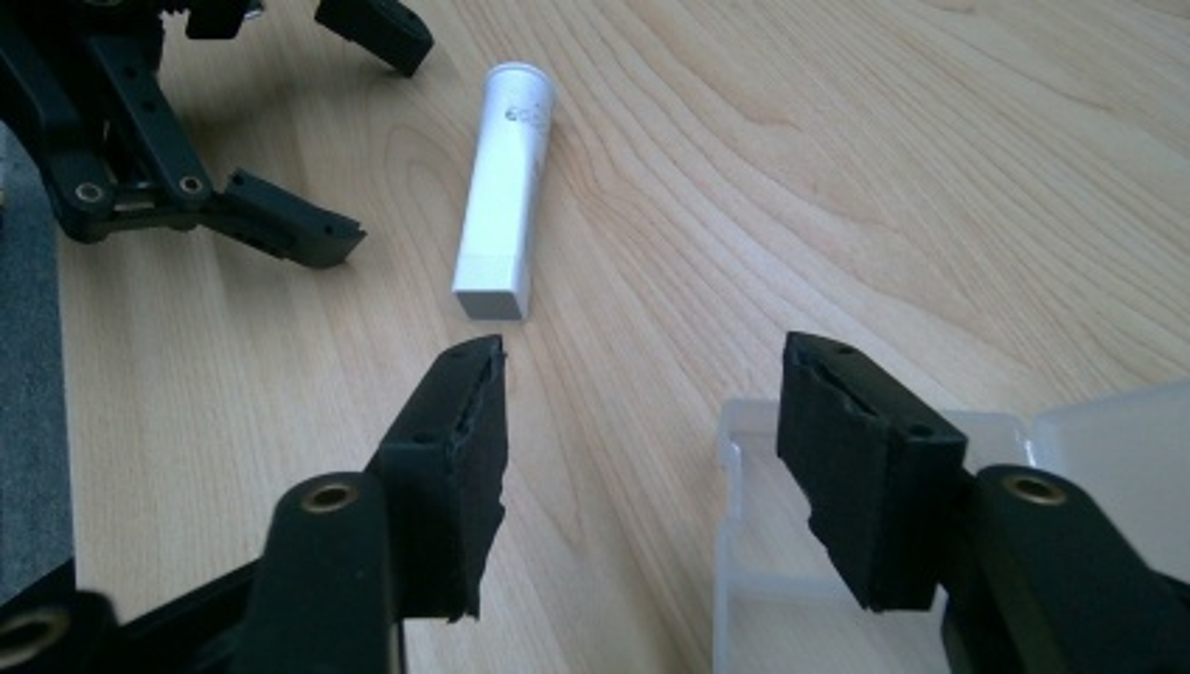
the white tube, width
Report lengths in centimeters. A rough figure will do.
2
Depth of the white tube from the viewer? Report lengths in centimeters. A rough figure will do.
17
